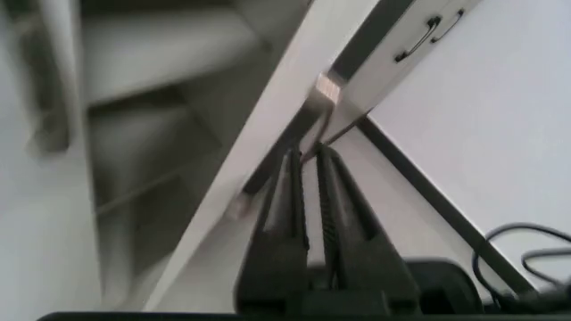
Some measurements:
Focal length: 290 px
Is point (467, 36) farther from the camera than point (565, 34)?
=> yes
distance from point (489, 37) to point (503, 37)? Report lengths in cm.
=> About 3 cm, straight-line.
Can you measure point (565, 34) to point (517, 20)? Report lengths in cm.
=> Roughly 10 cm.
What's the z-distance of point (517, 20) from the camera? Report lengths in cm.
=> Around 67 cm.
Estimate the distance between the camera and point (503, 37). Report lengths in cm.
=> That's 69 cm.
How far away from the viewer does point (489, 37) sit? Report lengths in cm.
=> The camera is 71 cm from point (489, 37).
